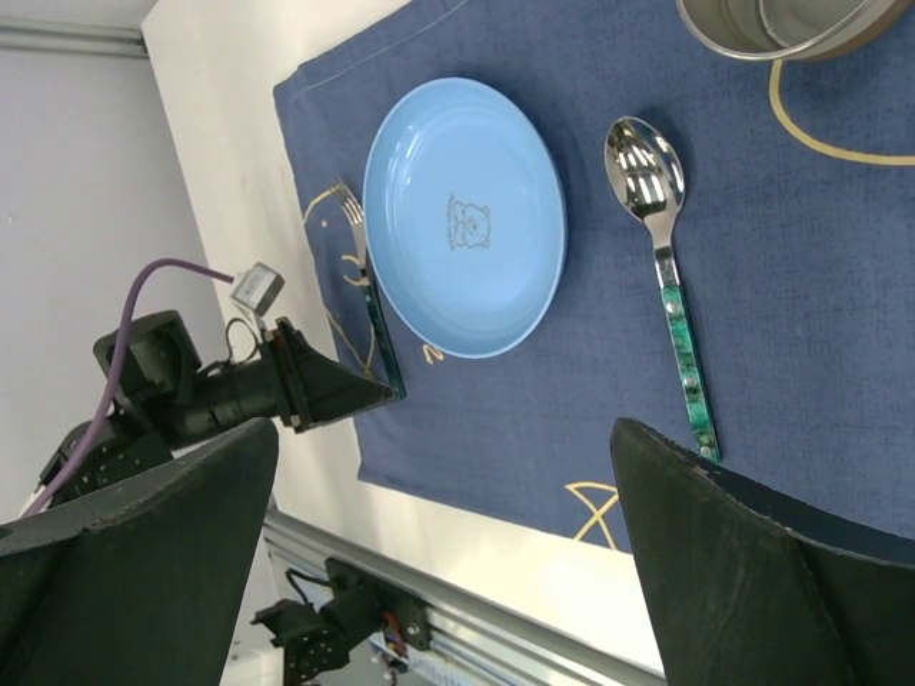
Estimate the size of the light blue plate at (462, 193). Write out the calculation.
Real size ≈ 19.7 cm
Edge pixels: (451, 79), (479, 358)
Size in pixels = √((479 - 451)² + (358 - 79)²) = 280 px
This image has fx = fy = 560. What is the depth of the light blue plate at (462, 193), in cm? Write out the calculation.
Depth = focal length × real size / size in pixels = 560 × 19.7 / 280 = 39.4 cm
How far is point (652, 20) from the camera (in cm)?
29.7
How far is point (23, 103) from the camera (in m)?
0.700
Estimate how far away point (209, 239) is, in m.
0.759
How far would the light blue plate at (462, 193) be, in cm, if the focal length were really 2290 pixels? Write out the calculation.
Depth = focal length × real size / size in pixels = 2290 × 19.7 / 280 = 161.1 cm
